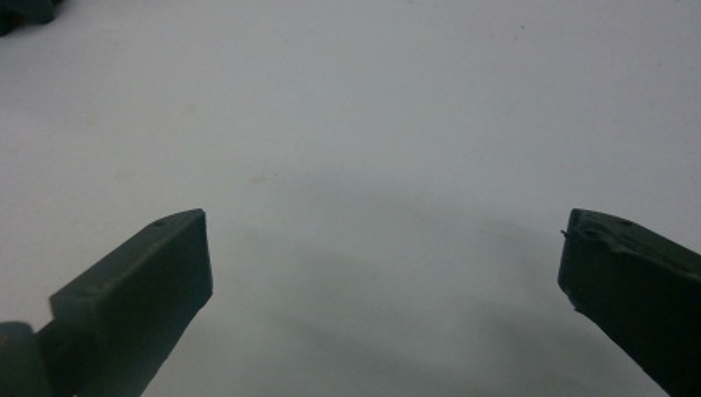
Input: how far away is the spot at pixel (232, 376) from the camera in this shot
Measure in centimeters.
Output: Roughly 10.7 centimeters.
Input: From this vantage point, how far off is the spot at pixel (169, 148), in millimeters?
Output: The depth is 159 millimeters.
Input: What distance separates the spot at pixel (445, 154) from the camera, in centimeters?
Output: 14.6 centimeters.
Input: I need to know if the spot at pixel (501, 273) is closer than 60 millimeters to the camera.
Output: nope
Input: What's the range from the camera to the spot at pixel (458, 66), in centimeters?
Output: It's roughly 17.3 centimeters from the lens.
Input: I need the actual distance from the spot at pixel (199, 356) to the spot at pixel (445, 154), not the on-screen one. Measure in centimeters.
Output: roughly 11.4 centimeters
